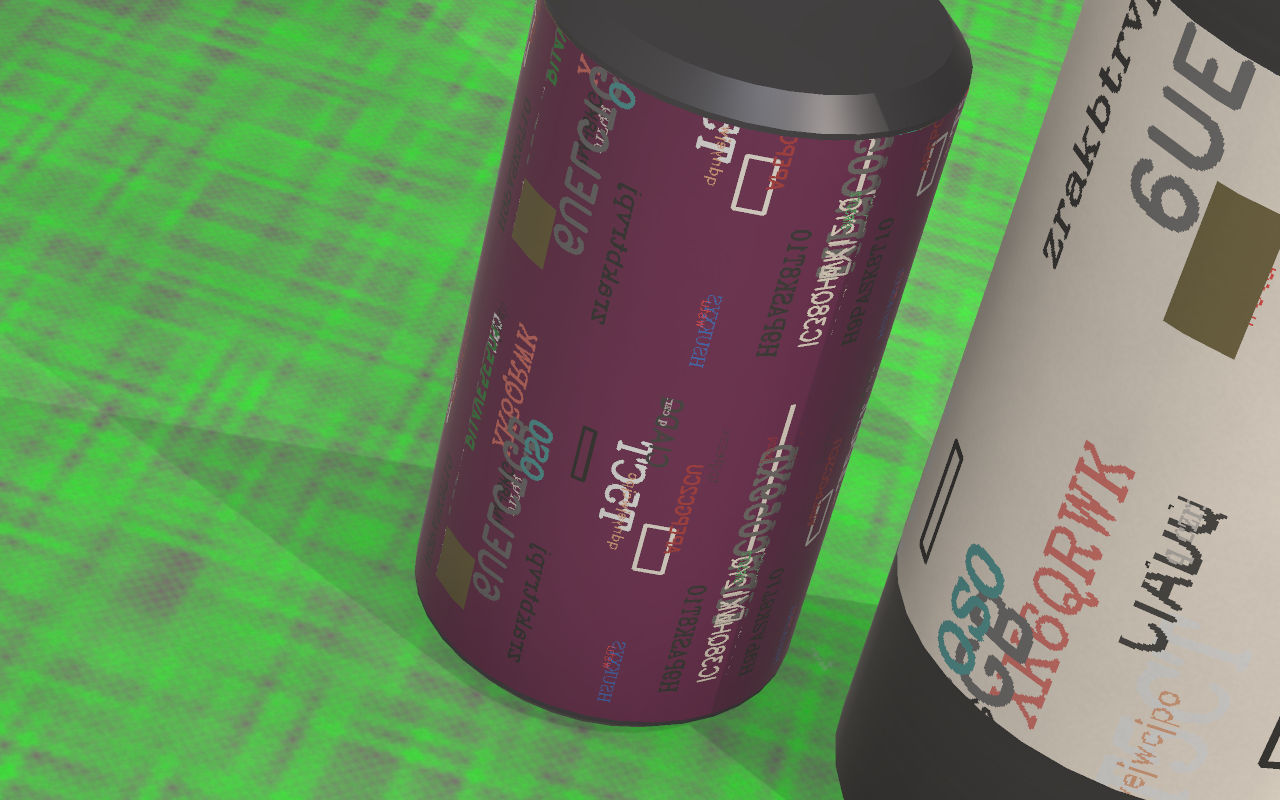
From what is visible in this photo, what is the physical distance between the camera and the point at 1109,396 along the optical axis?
390mm

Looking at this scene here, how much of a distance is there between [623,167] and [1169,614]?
10.0cm

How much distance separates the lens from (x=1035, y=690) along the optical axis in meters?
0.42

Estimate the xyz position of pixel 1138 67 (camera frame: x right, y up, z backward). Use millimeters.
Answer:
(66, 44, -374)

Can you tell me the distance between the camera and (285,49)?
0.62m

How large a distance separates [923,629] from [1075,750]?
3.2cm

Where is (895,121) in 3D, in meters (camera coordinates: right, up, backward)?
(0.036, 0.040, -0.401)

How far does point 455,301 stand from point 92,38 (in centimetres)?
11.3

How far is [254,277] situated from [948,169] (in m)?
0.17

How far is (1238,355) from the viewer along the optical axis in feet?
1.23

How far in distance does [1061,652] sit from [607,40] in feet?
0.36

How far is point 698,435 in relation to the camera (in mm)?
425

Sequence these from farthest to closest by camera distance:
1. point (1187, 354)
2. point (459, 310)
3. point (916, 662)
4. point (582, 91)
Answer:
1. point (459, 310)
2. point (916, 662)
3. point (582, 91)
4. point (1187, 354)

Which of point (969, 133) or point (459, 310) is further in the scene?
point (969, 133)

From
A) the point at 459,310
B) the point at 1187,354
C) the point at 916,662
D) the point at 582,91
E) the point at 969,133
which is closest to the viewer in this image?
the point at 1187,354

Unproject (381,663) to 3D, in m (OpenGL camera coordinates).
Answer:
(-0.043, -0.043, -0.465)

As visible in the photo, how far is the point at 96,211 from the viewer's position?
0.55 m

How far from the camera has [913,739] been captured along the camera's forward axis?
440 millimetres

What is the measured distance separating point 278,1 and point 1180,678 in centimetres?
31.2

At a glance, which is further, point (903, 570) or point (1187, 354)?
point (903, 570)

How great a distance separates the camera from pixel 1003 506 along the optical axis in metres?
0.41

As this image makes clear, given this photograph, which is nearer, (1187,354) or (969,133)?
(1187,354)

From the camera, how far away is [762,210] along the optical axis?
40.2 centimetres
